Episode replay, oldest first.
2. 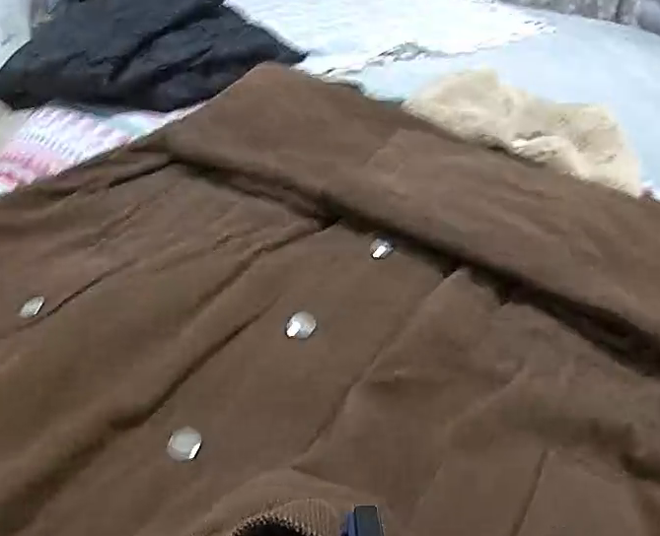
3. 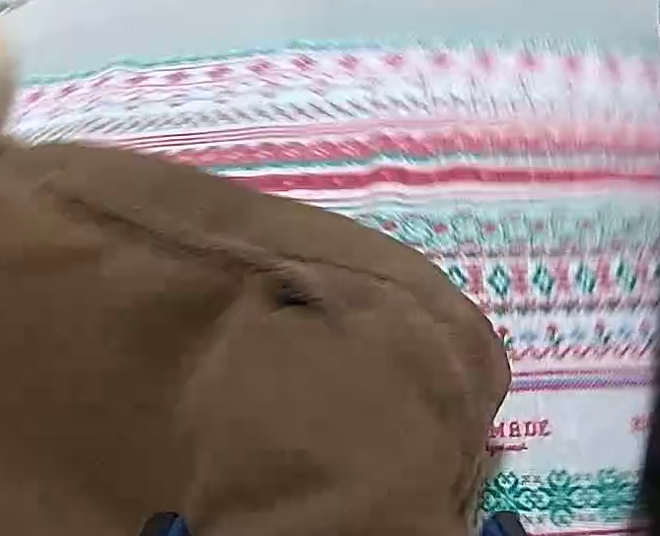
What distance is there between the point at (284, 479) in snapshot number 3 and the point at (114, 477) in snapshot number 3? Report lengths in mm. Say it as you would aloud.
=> Forty-one millimetres.
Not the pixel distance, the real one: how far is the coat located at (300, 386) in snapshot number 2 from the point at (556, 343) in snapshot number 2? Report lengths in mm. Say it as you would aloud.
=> One hundred sixty-six millimetres.
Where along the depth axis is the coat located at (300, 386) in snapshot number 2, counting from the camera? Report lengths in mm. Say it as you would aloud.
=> Three hundred twenty-one millimetres.
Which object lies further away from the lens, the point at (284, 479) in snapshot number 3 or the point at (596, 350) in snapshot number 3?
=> The point at (596, 350) in snapshot number 3.
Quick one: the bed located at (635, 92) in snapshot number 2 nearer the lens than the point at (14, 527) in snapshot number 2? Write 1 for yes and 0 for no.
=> 0
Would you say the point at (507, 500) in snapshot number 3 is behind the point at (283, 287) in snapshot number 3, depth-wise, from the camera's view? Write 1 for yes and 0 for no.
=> 1
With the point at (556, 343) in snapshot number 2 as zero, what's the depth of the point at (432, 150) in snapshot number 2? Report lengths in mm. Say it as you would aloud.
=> Two hundred four millimetres.
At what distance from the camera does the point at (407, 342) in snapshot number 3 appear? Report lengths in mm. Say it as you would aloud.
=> One hundred twenty-two millimetres.
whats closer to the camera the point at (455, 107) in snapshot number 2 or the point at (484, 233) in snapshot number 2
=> The point at (484, 233) in snapshot number 2.
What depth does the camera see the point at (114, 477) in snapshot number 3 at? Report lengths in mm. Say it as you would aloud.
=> One hundred twenty-one millimetres.
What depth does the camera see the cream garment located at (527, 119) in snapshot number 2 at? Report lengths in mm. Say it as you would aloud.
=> Six hundred sixty-one millimetres.
